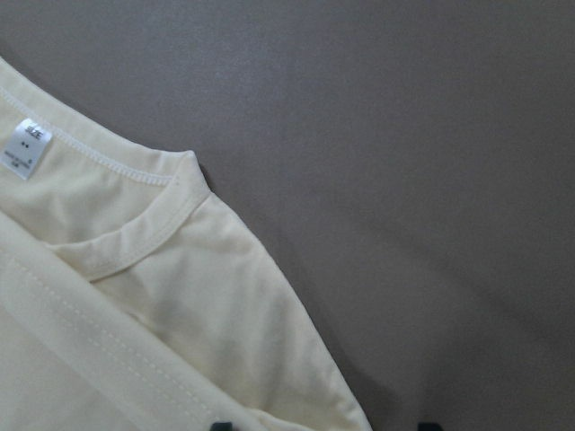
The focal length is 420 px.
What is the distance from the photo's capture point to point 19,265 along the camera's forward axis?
18.1cm

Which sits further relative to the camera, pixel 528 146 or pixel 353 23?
pixel 353 23

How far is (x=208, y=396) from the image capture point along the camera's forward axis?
15.5 centimetres

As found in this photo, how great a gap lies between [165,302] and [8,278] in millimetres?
73

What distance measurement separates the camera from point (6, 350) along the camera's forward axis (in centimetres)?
18.2

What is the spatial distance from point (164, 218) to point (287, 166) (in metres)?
0.058

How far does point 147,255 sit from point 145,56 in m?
0.098

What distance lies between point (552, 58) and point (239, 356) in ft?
0.573

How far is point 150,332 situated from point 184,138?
8.6 centimetres

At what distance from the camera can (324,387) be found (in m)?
0.156

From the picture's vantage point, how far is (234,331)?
6.54 inches

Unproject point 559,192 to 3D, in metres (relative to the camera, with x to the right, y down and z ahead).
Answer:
(0.104, -0.008, 0.159)

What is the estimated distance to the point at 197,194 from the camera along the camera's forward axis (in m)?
0.181

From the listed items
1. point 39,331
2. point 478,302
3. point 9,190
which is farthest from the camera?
point 9,190

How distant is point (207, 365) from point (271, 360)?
0.086 feet

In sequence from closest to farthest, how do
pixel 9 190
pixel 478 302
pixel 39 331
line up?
1. pixel 478 302
2. pixel 39 331
3. pixel 9 190

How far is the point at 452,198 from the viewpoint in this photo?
165mm

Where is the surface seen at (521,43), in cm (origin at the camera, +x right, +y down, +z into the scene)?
(9.7, -7.1, 17.2)

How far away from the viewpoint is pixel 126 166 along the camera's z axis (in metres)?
0.190

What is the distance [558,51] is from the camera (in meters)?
0.169

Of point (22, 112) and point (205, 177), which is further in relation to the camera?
point (22, 112)

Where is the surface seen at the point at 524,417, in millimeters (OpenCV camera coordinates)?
(83, 72, 146)

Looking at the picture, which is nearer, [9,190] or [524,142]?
[524,142]
